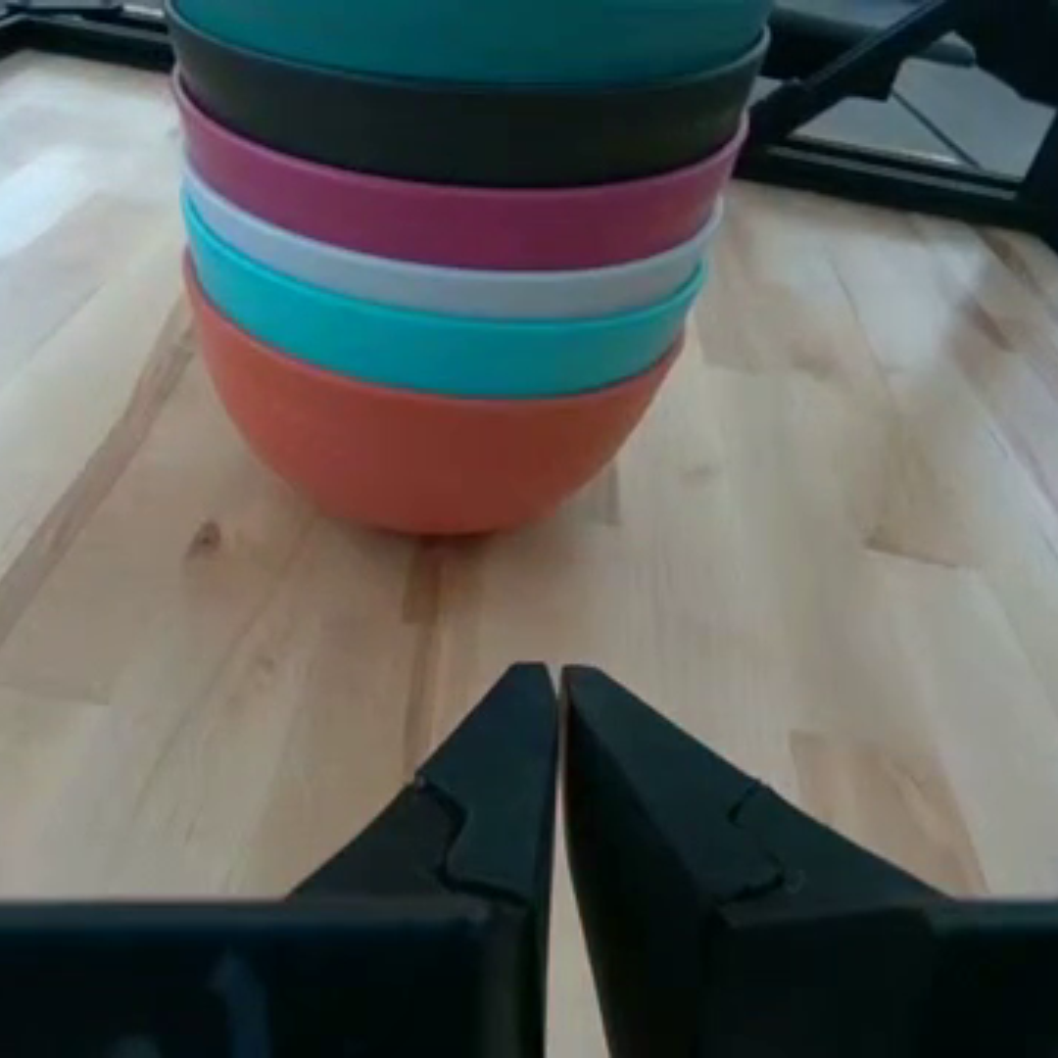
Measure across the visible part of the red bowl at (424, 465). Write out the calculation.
Actual size ≈ 11.3 cm
Edge pixels: (216, 385), (619, 448)
Size in pixels = √((619 − 216)² + (448 − 385)²) = 408 px
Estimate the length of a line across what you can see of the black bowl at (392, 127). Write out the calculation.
Actual size ≈ 12.2 cm
Edge pixels: (189, 91), (738, 113)
Size in pixels = √((738 − 189)² + (113 − 91)²) = 549 px
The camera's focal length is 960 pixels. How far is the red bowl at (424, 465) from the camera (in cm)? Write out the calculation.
Distance = focal length × actual size / size in pixels = 960 × 11.3 / 408 = 26.6 cm
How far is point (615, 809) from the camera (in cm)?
7.9
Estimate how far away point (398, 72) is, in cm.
18.4
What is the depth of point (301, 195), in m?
0.206
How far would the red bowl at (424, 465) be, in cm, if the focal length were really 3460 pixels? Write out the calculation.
Distance = focal length × actual size / size in pixels = 3460 × 11.3 / 408 = 95.8 cm
